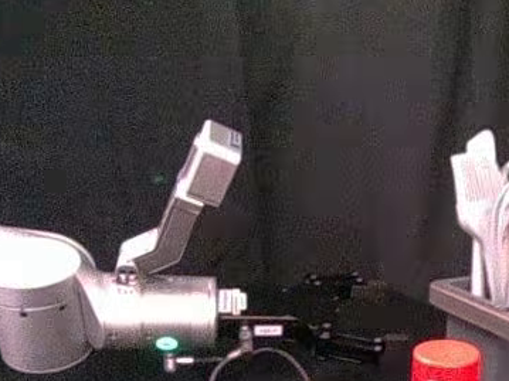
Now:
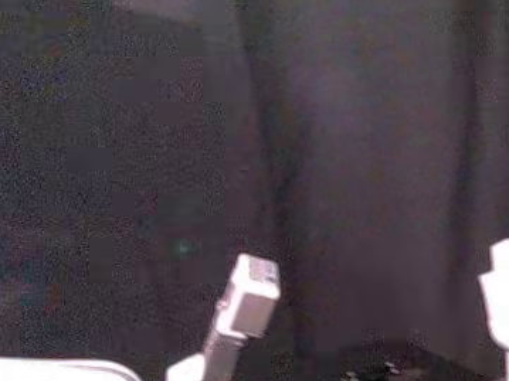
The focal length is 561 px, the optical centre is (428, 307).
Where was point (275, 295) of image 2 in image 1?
[238, 164]
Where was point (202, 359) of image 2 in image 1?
[156, 231]
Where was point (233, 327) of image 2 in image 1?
[190, 193]
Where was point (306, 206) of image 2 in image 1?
[286, 129]
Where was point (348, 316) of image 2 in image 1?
[320, 249]
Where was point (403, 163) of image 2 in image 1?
[388, 96]
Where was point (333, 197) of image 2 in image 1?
[314, 123]
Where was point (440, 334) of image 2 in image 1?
[412, 278]
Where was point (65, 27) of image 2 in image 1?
out of view
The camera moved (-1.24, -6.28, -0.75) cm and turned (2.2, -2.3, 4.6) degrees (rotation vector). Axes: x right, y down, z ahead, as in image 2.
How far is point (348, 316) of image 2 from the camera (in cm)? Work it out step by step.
In image 1: (320, 249)
Lens distortion: small
Without the rotation = (320, 249) rotated by (-2.2, 2.3, -4.6) degrees = (340, 279)
Parallax in y = 279 - 316 = -37 px
Pixels from centre = 279 - 307 = -28 px
Depth = (focal length * move down - pixels from centre * move ahead) / parallax = (561 * (-6.28) - (-28) * (-0.75)) / (-37) = (-3523.08 - 21) / (-37) = -3544.08 / (-37) = 95.8 cm
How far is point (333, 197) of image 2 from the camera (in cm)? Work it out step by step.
In image 1: (314, 123)
Lens distortion: small
Without the rotation = (314, 123) rotated by (-2.2, 2.3, -4.6) degrees = (325, 156)
Parallax in y = 156 - 197 = -41 px
Pixels from centre = 156 - 307 = -151 px
Depth = (focal length * move down - pixels from centre * move ahead) / parallax = (561 * (-6.28) - (-151) * (-0.75)) / (-41) = (-3523.08 - 113.25) / (-41) = -3636.33 / (-41) = 88.7 cm
